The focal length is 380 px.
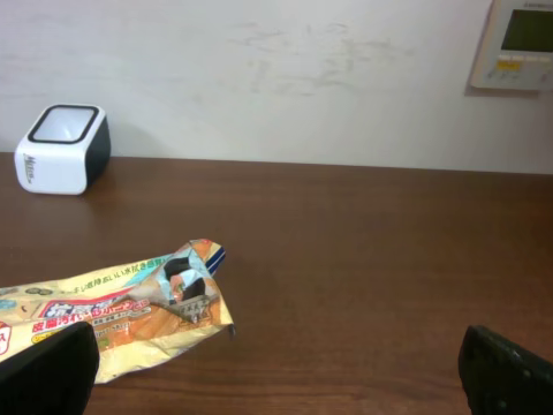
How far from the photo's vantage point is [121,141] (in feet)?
1.989

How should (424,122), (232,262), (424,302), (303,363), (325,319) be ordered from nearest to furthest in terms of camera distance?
(303,363) < (325,319) < (424,302) < (232,262) < (424,122)

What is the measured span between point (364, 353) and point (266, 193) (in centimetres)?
28.1

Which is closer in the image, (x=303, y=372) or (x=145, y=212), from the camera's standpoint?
(x=303, y=372)

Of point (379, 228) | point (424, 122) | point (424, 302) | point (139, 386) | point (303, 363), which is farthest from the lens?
point (424, 122)

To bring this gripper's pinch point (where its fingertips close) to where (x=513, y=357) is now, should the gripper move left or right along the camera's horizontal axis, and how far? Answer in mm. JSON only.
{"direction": "right", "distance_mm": 48}

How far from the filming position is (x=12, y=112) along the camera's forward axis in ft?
1.904

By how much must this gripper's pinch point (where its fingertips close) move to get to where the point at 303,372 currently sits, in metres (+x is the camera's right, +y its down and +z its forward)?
(0.021, 0.090, 0.186)

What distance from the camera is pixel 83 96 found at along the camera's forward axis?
0.570 metres

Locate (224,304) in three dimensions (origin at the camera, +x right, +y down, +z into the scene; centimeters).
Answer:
(-3.5, 6.6, 25.4)

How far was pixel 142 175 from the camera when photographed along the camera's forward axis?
55.5 centimetres

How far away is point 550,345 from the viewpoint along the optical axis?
318 millimetres

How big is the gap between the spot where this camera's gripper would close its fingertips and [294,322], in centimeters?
23.8

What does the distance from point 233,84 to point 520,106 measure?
45.4 centimetres

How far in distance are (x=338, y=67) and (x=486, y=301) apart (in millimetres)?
374

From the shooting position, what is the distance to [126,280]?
1.018ft

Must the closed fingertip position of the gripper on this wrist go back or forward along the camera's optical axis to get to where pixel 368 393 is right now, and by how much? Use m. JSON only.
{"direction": "forward", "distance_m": 0.174}

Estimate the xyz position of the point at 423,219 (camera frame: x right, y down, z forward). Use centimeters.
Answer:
(19.4, 1.6, 49.2)

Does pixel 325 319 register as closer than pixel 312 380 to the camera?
No

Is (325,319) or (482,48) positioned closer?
(325,319)

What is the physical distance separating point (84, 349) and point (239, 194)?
0.438 metres

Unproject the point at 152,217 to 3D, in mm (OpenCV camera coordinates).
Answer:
(-152, 12, 458)

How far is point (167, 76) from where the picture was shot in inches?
21.96

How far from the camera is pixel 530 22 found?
1.714 ft

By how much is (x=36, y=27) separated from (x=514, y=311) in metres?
0.687

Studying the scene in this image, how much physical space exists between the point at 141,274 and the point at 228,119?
1.137 feet

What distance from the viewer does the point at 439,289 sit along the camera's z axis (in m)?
0.372
